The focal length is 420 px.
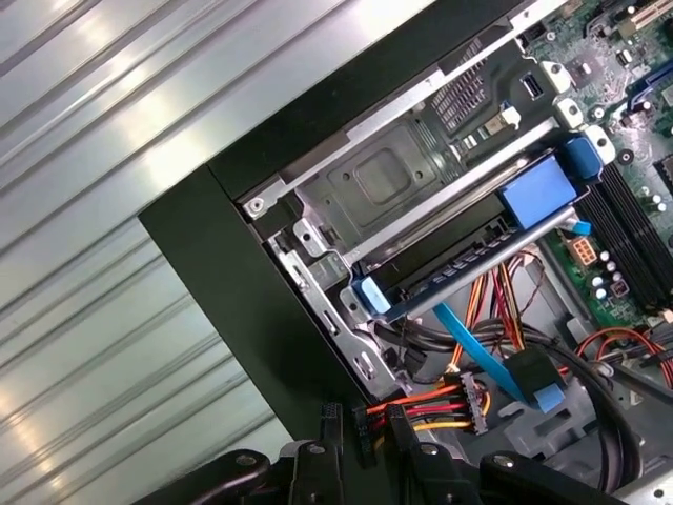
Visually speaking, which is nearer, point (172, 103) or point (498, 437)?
point (498, 437)

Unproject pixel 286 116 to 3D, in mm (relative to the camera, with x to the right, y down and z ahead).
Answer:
(-19, -55, 160)

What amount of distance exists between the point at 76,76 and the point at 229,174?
0.266 m

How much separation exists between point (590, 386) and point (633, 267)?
0.358 feet

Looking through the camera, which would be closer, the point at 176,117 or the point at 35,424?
the point at 176,117

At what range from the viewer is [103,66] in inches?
13.10

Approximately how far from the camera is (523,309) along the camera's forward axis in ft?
1.089

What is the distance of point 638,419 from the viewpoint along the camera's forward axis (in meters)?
0.257

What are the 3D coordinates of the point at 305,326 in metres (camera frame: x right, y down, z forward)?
(-0.013, 0.028, 0.169)

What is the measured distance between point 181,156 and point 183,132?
0.019 meters

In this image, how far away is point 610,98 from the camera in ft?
1.005

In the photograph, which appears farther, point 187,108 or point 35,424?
point 35,424

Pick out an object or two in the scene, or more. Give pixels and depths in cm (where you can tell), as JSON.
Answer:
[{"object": "blue data cable", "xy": [472, 348]}, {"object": "disk", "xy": [464, 254], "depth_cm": 18.3}]

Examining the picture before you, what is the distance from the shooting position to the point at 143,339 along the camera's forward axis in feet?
1.157

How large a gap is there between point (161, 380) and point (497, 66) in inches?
13.34

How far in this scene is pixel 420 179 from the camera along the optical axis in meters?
0.330

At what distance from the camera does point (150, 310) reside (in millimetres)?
351

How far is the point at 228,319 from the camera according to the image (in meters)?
0.169
